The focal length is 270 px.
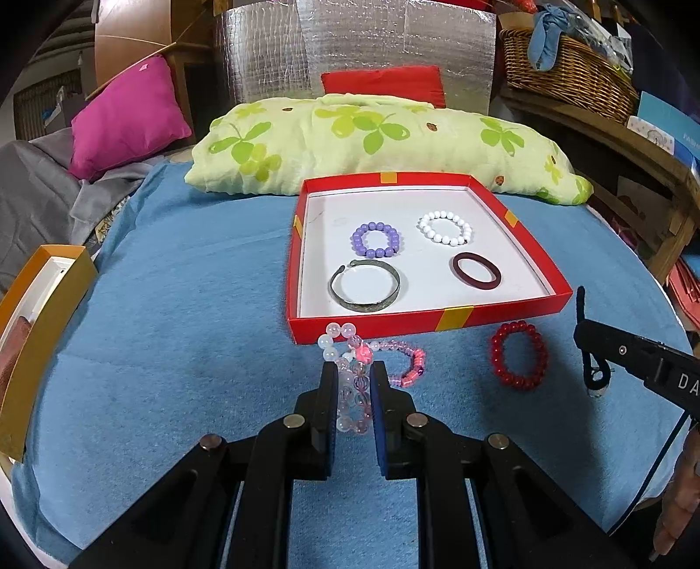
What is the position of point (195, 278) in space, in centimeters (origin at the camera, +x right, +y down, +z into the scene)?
(-17.6, -2.5, 26.9)

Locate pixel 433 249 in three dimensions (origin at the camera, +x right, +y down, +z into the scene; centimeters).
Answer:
(9.0, -5.5, 27.6)

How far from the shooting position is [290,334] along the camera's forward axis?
214mm

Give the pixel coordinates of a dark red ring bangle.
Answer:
(476, 270)

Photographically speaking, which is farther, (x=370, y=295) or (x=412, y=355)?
(x=370, y=295)

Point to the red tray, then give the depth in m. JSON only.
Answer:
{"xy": [394, 322], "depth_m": 0.195}

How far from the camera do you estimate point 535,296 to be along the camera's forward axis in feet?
0.749

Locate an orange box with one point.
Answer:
(40,333)

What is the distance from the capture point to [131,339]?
209 millimetres

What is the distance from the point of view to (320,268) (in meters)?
0.265

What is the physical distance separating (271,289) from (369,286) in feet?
0.307

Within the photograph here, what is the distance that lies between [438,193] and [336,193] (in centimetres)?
15.4

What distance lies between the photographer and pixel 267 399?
0.175m

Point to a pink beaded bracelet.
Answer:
(405, 361)

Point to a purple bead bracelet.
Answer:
(376,240)

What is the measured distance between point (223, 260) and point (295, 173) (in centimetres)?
17.6

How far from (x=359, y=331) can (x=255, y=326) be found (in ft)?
0.297

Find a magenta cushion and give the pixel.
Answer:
(127, 114)

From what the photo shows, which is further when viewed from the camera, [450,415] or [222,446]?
[450,415]

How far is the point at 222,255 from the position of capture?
295 millimetres

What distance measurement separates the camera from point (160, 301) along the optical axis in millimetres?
245

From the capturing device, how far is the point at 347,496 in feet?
0.433

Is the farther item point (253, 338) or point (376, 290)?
point (376, 290)
